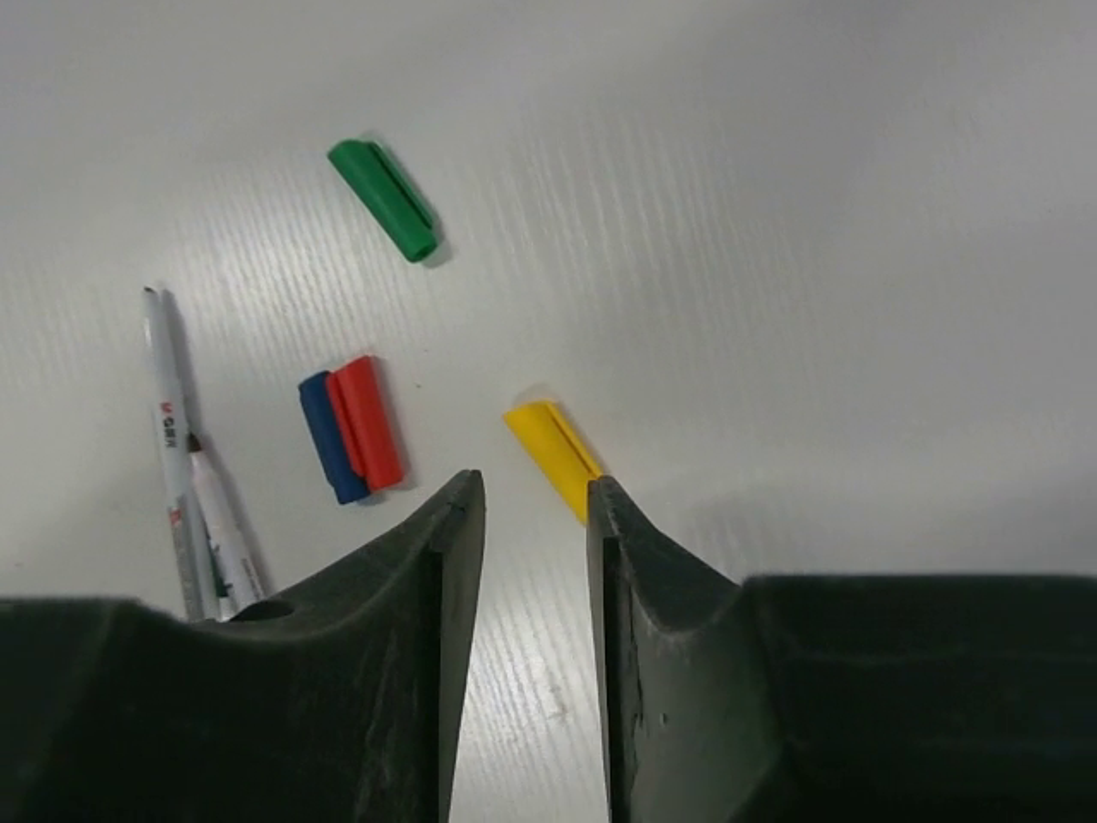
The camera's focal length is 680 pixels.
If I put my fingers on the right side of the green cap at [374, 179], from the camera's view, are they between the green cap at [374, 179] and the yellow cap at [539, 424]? yes
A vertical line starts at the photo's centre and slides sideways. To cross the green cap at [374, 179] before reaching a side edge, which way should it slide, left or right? left
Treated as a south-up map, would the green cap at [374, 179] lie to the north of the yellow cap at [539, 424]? no
